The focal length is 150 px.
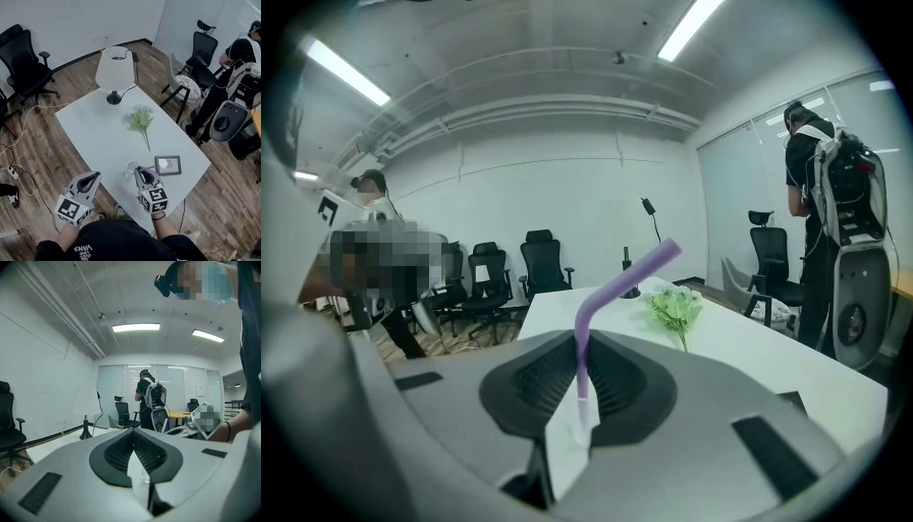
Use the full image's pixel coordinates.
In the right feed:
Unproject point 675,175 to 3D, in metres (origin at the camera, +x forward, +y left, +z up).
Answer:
(2.321, -1.569, 1.464)

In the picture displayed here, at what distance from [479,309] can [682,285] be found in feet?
10.108

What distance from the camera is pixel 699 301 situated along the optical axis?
363 millimetres

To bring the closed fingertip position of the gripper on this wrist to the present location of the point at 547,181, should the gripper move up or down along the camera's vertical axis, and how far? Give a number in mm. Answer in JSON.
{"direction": "up", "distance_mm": 1133}

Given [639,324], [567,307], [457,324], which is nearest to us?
[639,324]

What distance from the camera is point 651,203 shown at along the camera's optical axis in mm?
2304

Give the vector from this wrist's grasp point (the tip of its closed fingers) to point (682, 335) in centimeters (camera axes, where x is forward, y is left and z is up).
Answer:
(18.7, -22.3, -12.2)

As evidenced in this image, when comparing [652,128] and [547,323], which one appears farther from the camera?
[652,128]

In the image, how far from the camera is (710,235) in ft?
7.279

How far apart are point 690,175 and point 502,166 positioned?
10.623 feet

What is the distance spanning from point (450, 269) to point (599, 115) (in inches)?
129.90

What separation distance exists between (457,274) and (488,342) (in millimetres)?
1012

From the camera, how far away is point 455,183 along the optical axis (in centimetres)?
181.6

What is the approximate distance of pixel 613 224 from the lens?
2248 millimetres

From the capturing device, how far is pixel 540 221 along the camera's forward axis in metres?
2.086

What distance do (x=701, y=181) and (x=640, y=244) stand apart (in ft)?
5.332

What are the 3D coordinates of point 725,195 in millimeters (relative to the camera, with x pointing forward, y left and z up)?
(1797, -2127, 955)

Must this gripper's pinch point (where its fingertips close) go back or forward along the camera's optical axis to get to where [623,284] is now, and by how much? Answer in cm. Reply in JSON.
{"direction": "back", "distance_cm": 2.3}

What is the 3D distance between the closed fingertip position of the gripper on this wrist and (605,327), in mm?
334

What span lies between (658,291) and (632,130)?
294.9cm

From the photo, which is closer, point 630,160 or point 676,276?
point 630,160

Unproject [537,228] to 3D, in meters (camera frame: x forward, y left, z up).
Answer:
(2.089, 0.689, 0.401)

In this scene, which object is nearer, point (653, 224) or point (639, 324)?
point (639, 324)

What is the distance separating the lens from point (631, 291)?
0.574 metres

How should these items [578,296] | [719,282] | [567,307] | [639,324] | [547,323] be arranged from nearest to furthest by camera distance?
1. [639,324]
2. [547,323]
3. [567,307]
4. [578,296]
5. [719,282]

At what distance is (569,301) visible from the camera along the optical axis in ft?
1.928

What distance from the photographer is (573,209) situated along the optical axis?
213.9cm
